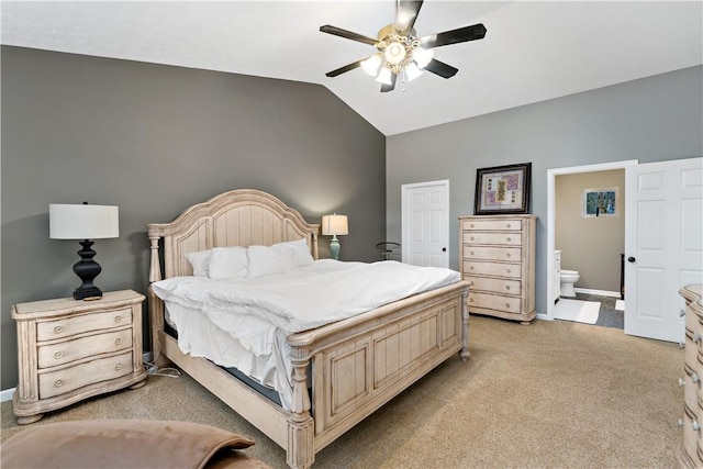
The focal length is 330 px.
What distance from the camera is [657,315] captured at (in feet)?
12.1

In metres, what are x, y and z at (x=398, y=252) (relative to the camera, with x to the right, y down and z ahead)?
(0.83, 0.31, 5.96)

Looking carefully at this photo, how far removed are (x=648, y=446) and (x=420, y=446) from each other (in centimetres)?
134

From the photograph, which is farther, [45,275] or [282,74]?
[282,74]

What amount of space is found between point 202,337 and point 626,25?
180 inches

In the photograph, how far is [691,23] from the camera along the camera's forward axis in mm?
3053

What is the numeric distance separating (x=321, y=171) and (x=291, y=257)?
1659 millimetres

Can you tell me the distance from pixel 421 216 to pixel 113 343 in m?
4.47

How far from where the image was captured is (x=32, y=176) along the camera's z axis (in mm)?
2637

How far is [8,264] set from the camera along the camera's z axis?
8.34 ft

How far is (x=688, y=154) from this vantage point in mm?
3543

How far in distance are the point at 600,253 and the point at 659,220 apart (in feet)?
8.69

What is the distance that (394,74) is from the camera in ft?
9.00

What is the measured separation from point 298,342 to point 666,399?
2.80m

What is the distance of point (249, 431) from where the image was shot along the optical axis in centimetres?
213

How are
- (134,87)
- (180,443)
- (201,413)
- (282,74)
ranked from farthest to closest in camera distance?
(282,74) > (134,87) > (201,413) > (180,443)

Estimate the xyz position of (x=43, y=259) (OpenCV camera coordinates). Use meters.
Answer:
(-2.47, 0.20, 2.67)

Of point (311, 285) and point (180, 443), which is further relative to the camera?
point (311, 285)

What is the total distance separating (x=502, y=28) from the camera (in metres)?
3.43

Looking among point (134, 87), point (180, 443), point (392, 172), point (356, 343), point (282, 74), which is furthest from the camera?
point (392, 172)

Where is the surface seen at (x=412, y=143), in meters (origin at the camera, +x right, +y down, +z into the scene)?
(1.04, -1.55, 5.68)

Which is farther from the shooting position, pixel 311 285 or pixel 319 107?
pixel 319 107

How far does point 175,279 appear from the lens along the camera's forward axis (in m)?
2.90
